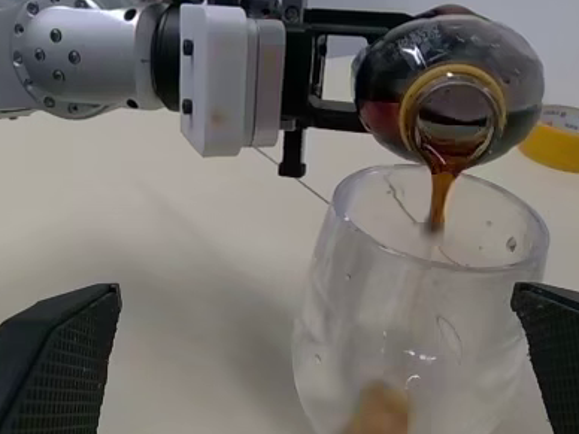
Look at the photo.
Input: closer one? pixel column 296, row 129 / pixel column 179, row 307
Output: Pixel column 296, row 129.
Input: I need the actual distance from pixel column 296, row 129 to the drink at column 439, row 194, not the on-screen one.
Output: 0.089 m.
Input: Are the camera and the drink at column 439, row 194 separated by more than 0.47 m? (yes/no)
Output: No.
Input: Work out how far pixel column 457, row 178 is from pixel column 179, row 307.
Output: 0.238 m.
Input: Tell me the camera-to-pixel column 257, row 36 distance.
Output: 0.206 m.
